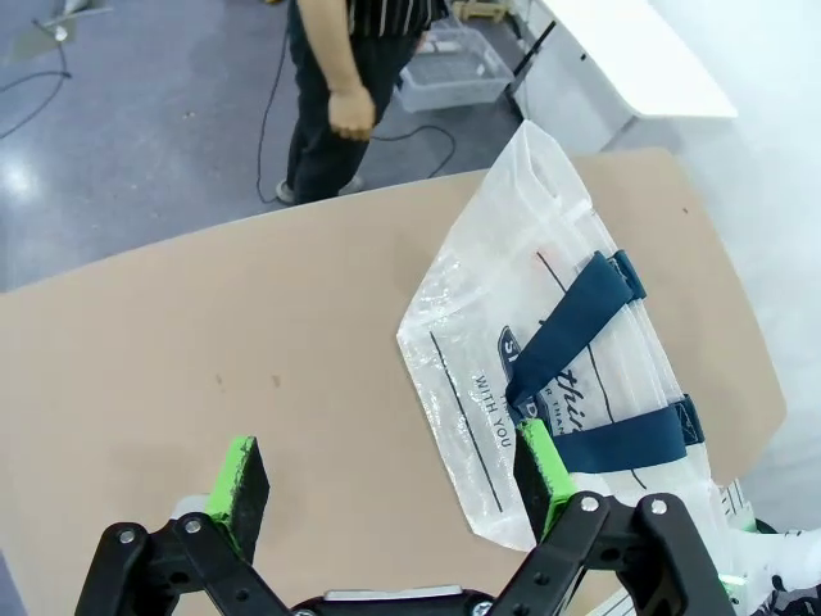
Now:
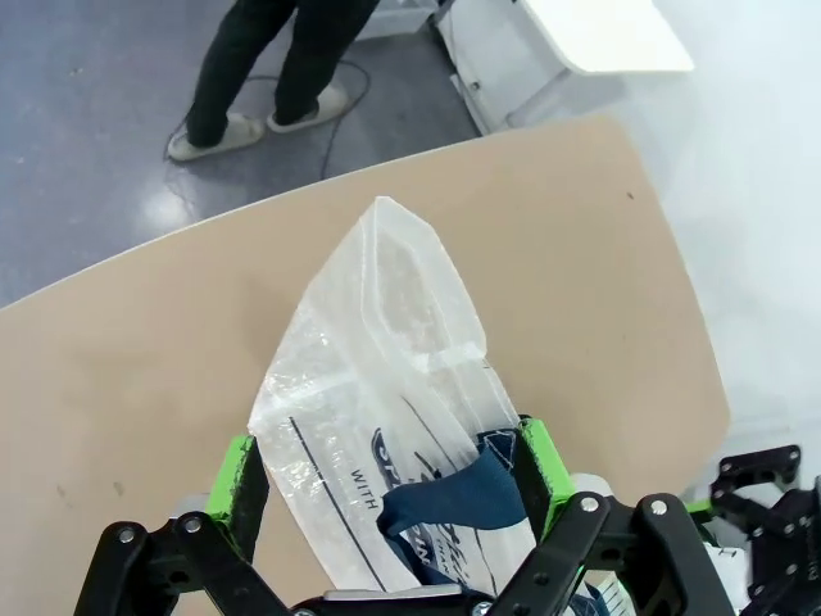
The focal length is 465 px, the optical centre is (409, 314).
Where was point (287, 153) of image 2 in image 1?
hidden
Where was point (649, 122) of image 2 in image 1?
[704, 171]
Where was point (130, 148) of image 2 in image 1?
[240, 186]
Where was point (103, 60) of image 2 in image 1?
[213, 108]
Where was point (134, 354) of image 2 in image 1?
[302, 277]
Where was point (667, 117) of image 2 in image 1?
[719, 165]
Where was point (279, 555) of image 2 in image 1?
[405, 454]
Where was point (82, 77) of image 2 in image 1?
[194, 121]
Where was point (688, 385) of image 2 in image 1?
[745, 371]
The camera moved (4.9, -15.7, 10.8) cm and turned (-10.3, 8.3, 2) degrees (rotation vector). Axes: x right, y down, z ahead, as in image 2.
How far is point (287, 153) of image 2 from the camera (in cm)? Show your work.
In image 1: hidden, so can't triangulate
Estimated depth ≈ 135.8 cm
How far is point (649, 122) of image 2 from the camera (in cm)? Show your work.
In image 1: (704, 171)
Lens distortion: too large to triangulate
Estimated depth ≈ 115.5 cm
